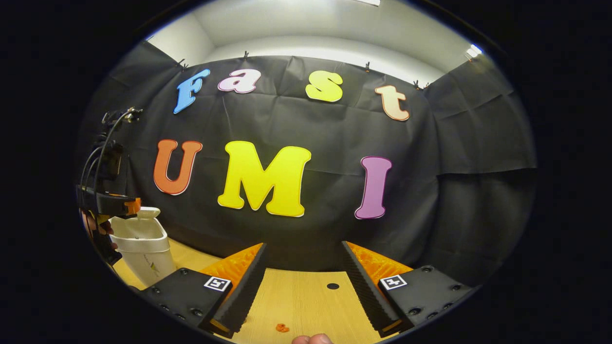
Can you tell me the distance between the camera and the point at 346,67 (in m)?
0.750

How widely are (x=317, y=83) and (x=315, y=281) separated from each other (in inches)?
43.74

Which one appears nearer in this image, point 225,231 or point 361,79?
point 225,231

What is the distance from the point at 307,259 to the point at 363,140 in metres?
0.664

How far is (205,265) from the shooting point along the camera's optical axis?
1.519 ft

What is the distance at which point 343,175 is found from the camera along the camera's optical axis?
0.610 metres

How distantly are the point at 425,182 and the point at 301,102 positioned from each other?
0.792 m

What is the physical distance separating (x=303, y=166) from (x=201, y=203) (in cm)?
48.6

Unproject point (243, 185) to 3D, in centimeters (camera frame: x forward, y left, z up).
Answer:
(58.1, 25.0, -5.8)

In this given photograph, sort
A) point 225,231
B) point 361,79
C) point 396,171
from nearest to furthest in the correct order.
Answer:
point 225,231 < point 396,171 < point 361,79

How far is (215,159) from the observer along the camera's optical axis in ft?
1.912

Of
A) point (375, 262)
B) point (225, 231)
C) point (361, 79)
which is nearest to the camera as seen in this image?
point (375, 262)

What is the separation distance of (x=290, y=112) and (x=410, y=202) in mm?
745

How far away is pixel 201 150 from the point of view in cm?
57.2

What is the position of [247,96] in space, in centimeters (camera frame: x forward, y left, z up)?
(64.5, 28.6, 42.8)

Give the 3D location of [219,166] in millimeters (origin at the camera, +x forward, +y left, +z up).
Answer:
(582, 361, 28)

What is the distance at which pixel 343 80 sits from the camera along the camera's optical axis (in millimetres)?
737

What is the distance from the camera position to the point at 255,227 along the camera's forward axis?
569 millimetres

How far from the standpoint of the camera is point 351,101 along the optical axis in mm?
717

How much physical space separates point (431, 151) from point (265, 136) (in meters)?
0.911

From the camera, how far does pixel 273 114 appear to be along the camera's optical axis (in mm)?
652

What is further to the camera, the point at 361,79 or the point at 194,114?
the point at 361,79
